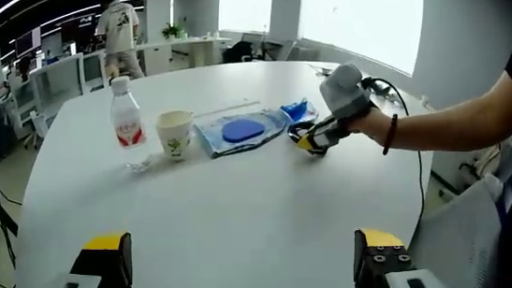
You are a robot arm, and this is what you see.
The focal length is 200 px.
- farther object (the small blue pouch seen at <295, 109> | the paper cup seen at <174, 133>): small blue pouch
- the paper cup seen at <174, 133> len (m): 0.09
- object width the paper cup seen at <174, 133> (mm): 60
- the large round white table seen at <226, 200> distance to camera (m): 0.30
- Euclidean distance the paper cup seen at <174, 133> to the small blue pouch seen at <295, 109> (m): 0.35
